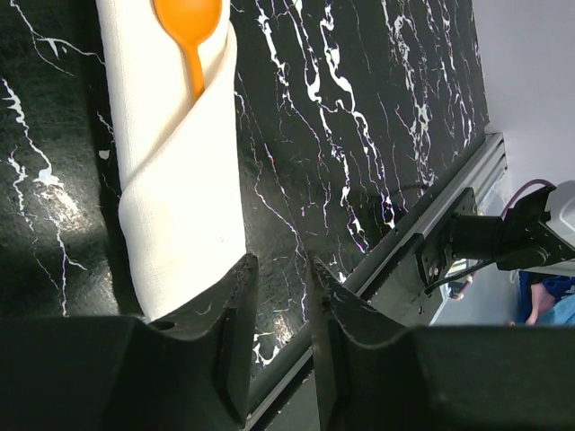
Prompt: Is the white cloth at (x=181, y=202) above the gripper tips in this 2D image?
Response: Yes.

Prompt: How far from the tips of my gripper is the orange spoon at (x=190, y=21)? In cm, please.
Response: 14.5 centimetres.

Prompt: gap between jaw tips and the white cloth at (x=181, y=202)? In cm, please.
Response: 7.9 centimetres.

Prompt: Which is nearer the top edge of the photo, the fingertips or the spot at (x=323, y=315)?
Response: The fingertips.

